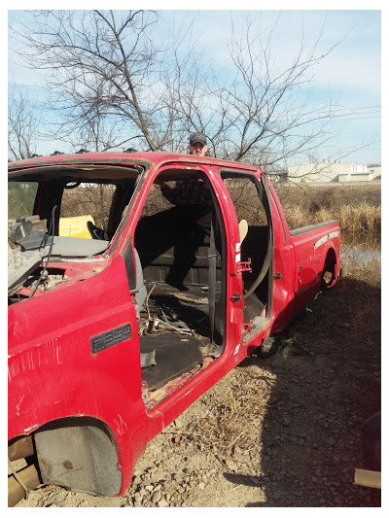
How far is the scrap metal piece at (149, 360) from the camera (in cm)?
308.8
